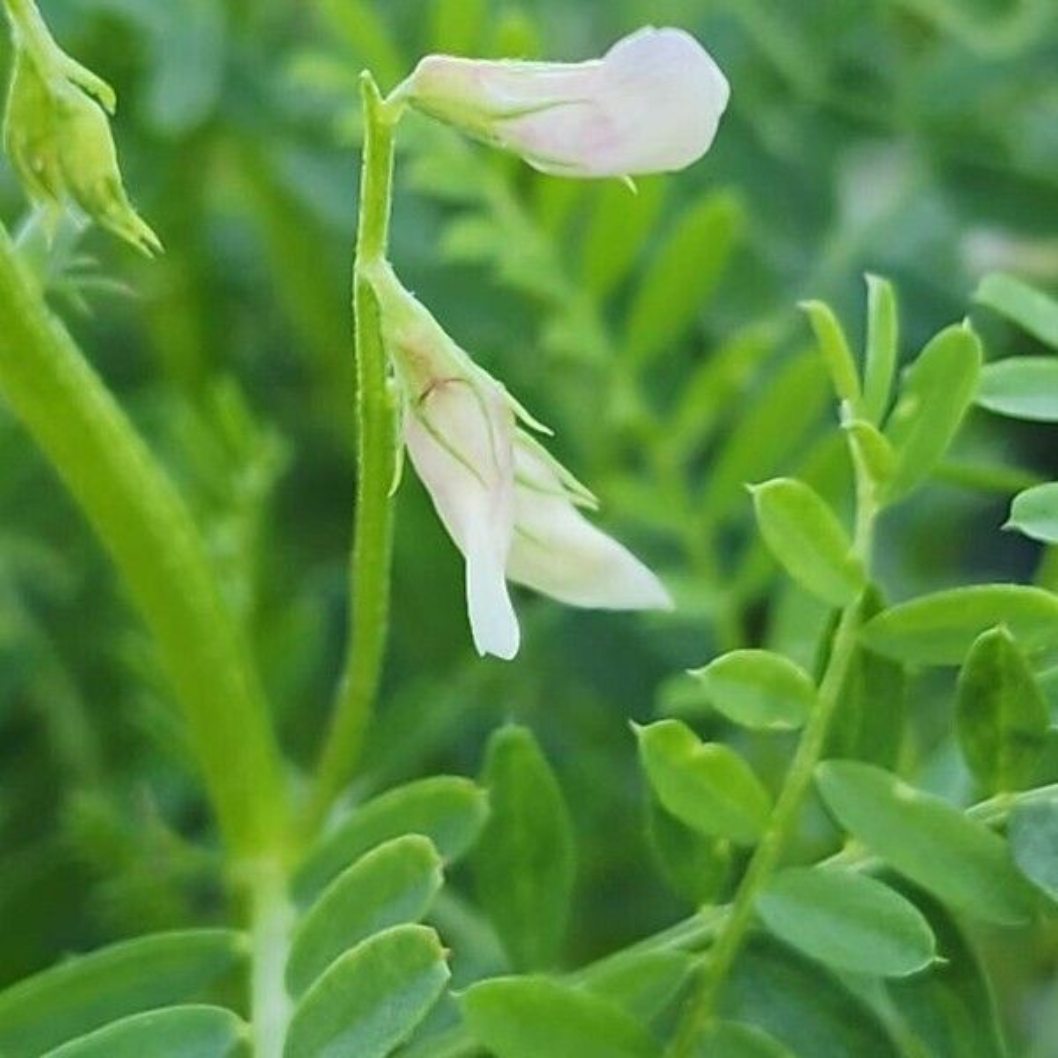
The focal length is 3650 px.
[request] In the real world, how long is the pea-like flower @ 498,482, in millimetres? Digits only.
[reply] 11
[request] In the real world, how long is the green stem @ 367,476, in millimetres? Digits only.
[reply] 21
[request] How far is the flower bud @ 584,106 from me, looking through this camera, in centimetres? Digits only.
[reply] 9.7
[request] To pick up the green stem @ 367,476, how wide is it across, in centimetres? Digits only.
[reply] 0.1
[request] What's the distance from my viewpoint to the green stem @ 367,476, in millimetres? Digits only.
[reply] 100
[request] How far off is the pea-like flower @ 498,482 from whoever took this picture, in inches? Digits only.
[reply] 3.9
